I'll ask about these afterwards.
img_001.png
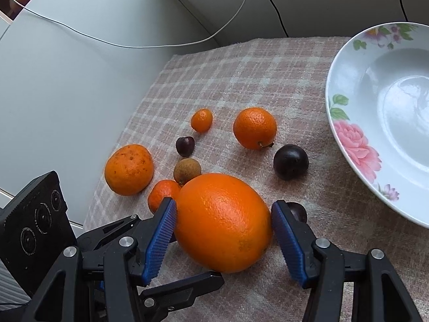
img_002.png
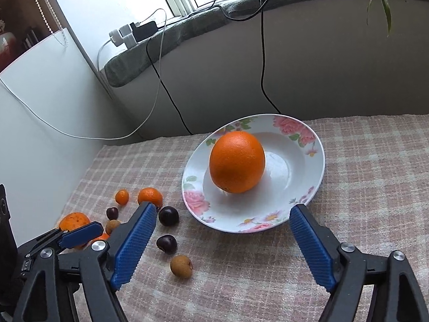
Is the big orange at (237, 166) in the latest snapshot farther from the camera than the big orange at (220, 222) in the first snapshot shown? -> yep
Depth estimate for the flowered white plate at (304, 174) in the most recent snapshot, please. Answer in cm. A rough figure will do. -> 21 centimetres
